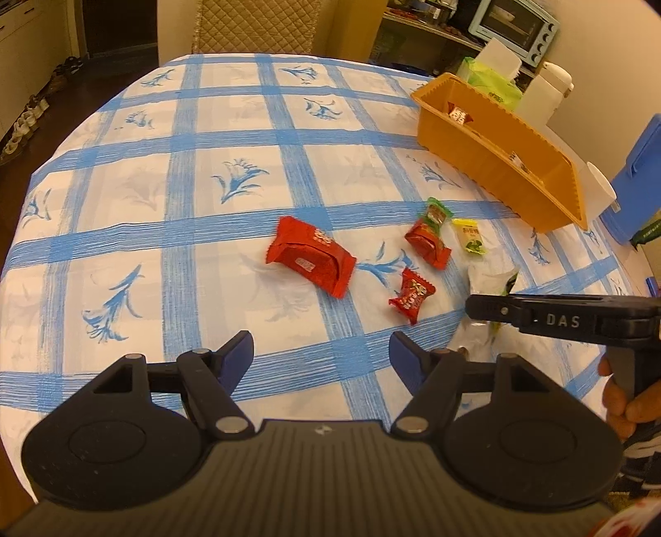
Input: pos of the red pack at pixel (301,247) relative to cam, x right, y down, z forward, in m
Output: [-0.014, -0.010, 0.211]
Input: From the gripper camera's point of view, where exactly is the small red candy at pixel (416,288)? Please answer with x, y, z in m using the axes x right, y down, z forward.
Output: [0.071, 0.020, 0.225]
